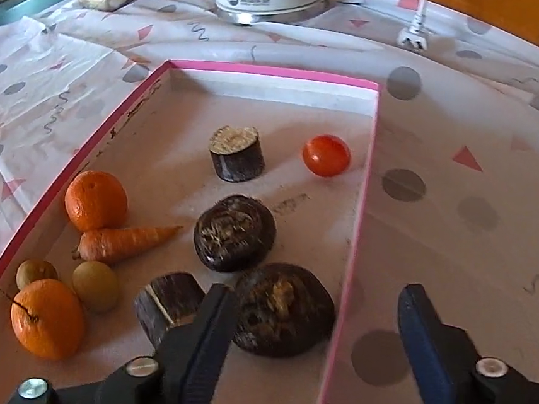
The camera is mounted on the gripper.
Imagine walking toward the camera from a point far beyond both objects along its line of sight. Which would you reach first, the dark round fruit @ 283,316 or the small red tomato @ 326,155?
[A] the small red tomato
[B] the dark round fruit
A
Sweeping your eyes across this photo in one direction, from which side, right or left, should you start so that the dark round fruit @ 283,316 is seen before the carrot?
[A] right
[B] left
A
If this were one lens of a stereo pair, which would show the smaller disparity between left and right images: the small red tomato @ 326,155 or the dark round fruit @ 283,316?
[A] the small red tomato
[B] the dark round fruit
A
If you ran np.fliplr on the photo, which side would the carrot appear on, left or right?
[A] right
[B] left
A
